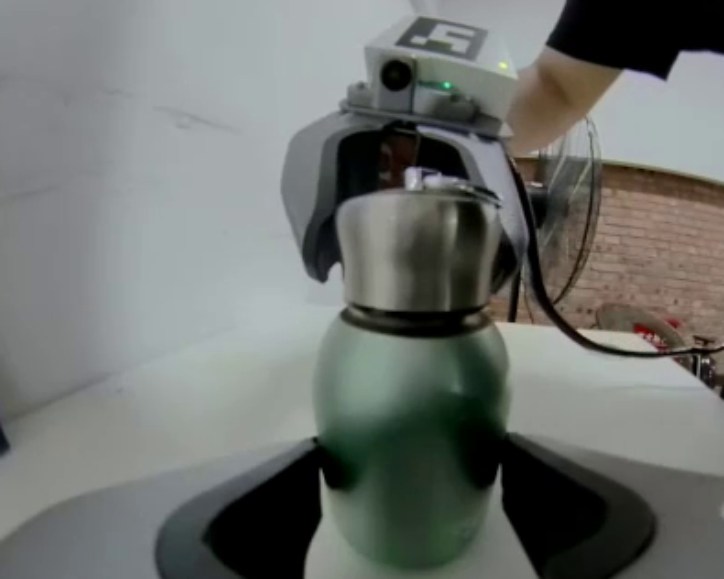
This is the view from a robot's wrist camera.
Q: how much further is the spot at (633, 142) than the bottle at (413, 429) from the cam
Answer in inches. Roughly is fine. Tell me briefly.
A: Approximately 36 in.
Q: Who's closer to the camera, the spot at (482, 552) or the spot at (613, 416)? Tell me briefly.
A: The spot at (482, 552), I think.
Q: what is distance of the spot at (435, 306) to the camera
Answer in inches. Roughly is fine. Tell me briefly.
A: Depth: 3 in.
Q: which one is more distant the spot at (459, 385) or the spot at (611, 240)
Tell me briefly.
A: My answer is the spot at (611, 240).
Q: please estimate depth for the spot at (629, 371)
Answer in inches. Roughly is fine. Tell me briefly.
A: About 9 in from the camera.
